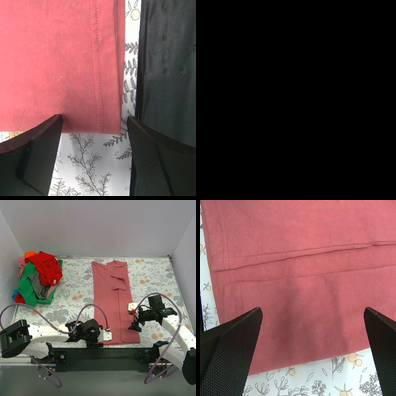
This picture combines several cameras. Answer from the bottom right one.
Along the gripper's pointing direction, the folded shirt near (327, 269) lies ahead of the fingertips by 0.082m.
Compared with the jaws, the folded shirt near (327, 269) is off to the right.
